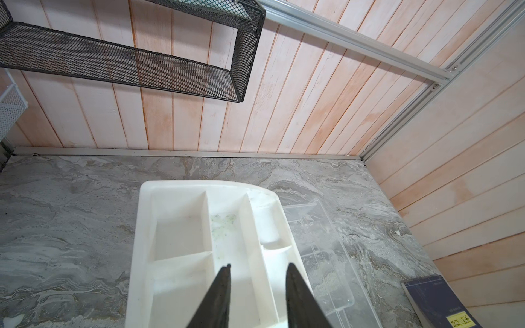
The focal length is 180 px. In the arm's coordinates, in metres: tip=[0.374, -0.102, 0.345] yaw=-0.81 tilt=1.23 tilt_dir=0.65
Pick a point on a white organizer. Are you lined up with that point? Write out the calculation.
White organizer: pixel (208, 223)
Where the gripper would land if lowered vertically: (202, 325)
Gap right in the image: about -0.027 m (measured in the arm's xy plane; from this camera angle, the point appears right of the landing spot)
Gap up in the image: about 0.059 m
Image right, in the arm's axes = (cos(yaw), sin(yaw)) = (cos(-0.81), sin(-0.81)) = (0.689, -0.724)
Image up, in the arm's axes = (-sin(yaw), cos(yaw)) = (0.724, 0.689)
Move = gap right * image right + gap up * image up = -0.027 * (0.689, -0.724) + 0.059 * (0.724, 0.689) = (0.024, 0.060) m
Goal = tip + move = (0.374, -0.102) + (0.024, 0.060) = (0.398, -0.042) m
Distance to move = sqrt(0.024^2 + 0.060^2) = 0.065 m
Lined up (within 0.02 m)? 0.065 >= 0.02, so no
